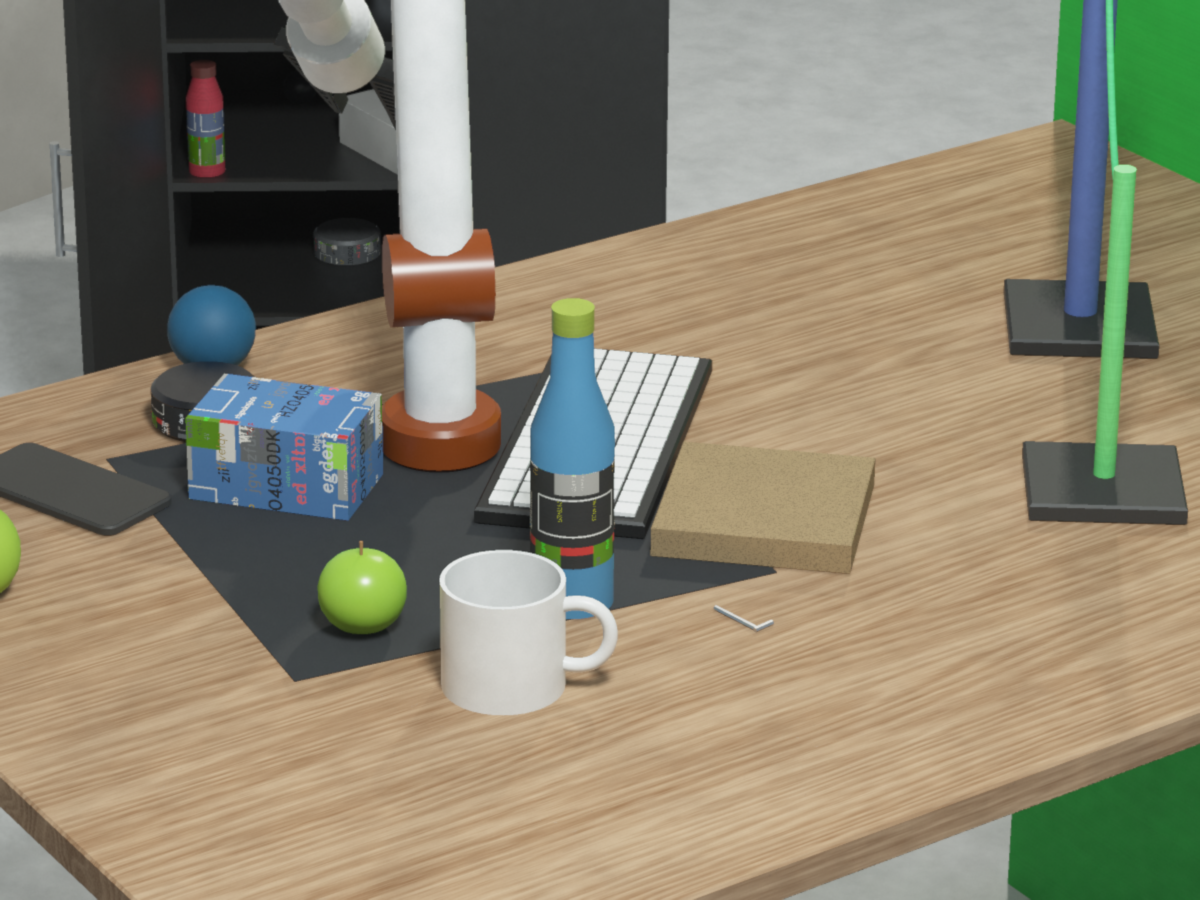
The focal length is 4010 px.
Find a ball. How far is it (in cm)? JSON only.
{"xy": [211, 326], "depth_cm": 319.7}
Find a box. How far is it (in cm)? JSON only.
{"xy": [764, 507], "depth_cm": 297.7}
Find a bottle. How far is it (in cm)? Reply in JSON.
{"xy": [574, 462], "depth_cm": 281.5}
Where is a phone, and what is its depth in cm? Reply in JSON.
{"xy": [76, 490], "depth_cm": 303.1}
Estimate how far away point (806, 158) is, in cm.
594.0
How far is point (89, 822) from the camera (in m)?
2.62
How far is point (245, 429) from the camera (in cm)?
299.6
